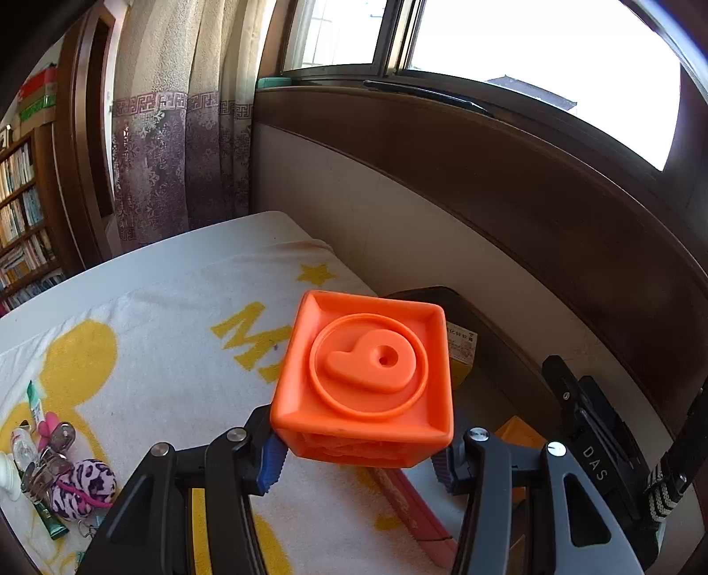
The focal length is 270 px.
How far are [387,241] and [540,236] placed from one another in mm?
221

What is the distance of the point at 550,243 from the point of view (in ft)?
0.607

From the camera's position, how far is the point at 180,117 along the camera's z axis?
0.435m

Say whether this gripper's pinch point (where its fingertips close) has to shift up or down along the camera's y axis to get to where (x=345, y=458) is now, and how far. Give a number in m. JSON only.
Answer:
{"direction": "down", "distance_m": 0.020}

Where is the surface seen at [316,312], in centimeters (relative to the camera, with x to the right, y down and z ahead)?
(-1.4, 0.0, 9.3)

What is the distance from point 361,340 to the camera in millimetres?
82

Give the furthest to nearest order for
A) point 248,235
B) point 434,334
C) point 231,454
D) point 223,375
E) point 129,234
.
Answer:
point 129,234, point 248,235, point 223,375, point 434,334, point 231,454

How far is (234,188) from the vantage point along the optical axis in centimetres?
75.0

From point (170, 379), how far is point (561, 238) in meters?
0.388

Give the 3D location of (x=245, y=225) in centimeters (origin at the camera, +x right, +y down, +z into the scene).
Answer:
(-21.6, -16.5, 47.2)

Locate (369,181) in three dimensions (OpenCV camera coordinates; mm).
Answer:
(17, -188, 361)

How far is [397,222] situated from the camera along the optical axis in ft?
1.138

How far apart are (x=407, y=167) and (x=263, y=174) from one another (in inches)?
23.67

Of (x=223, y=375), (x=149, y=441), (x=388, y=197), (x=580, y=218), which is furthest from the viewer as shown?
(x=388, y=197)

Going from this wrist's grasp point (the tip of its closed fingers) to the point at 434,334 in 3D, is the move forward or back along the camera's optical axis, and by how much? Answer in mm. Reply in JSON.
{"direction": "back", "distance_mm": 42}

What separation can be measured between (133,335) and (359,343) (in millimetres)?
325

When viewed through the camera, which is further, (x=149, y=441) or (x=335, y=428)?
(x=149, y=441)

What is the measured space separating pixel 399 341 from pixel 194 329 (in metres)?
0.280

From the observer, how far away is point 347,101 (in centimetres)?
32.1

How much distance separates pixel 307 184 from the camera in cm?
51.5

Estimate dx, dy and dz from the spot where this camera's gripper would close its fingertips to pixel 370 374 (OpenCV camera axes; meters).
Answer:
(0.004, -0.017, -0.056)

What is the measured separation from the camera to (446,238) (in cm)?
29.1

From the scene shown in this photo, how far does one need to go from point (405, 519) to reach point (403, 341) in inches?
6.62

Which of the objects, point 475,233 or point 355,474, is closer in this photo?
point 355,474

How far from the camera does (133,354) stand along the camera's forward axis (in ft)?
0.760

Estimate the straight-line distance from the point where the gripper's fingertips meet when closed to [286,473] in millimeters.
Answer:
125

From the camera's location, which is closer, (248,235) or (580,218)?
(580,218)
